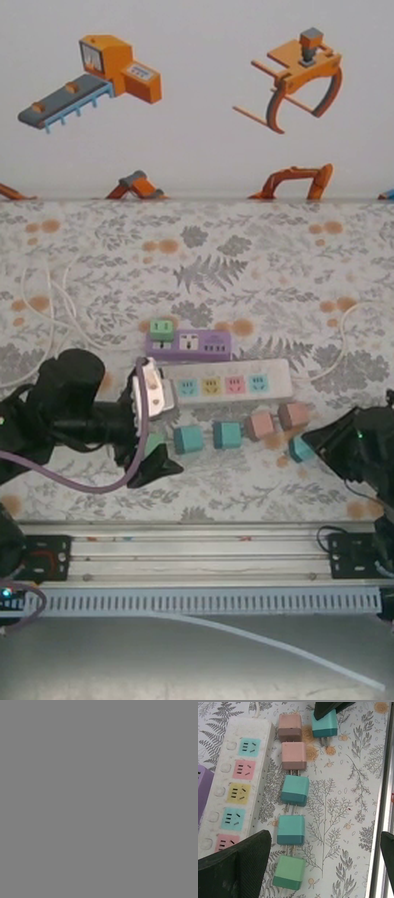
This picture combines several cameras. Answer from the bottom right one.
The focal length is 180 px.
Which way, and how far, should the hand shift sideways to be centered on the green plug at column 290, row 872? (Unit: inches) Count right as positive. -2.0
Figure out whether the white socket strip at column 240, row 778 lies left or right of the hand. left
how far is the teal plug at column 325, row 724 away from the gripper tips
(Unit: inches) 9.2
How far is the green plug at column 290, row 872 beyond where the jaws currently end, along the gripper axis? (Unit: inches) 0.9
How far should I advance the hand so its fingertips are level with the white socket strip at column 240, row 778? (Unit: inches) 5.9
